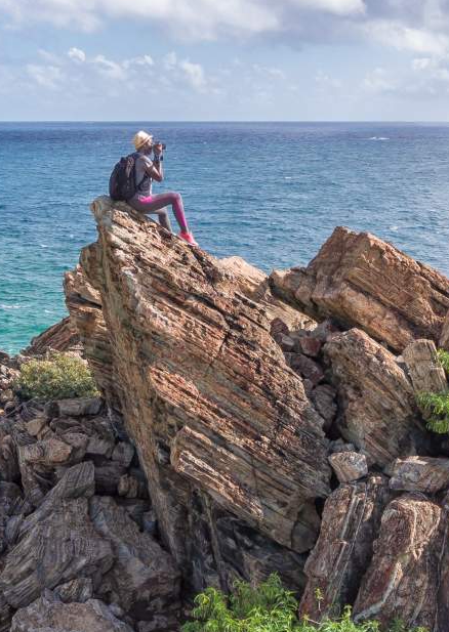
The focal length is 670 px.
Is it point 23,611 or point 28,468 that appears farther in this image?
point 28,468

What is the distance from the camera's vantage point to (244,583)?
15.0 metres

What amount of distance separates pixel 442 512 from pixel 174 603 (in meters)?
7.46

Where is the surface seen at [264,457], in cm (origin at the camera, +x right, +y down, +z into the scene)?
(96, 340, 1650)

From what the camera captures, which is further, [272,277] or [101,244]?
[272,277]

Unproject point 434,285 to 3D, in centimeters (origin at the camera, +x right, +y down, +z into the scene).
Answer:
(649, -97, 2122)

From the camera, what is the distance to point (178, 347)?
16.4 meters

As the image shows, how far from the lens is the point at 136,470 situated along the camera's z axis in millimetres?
20003

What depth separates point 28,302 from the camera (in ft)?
207

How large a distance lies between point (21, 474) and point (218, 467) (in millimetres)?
7321

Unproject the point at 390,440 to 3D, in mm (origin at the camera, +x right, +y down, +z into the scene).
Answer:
(4042, 3052, 16929)

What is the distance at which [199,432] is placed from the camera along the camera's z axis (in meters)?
16.3

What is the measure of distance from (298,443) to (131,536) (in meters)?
5.33

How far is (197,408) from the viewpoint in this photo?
16.4 meters

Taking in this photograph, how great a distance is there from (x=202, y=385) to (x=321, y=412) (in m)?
3.37

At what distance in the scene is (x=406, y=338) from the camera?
67.8 feet

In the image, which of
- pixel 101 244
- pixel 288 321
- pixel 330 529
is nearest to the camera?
pixel 330 529

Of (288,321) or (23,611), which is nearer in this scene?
(23,611)

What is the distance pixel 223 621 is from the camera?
13907mm

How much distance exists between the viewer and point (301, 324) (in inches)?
899

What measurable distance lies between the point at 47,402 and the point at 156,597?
25.7 ft

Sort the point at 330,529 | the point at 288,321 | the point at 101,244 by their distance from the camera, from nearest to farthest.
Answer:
the point at 330,529, the point at 101,244, the point at 288,321

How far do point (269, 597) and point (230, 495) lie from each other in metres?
2.42
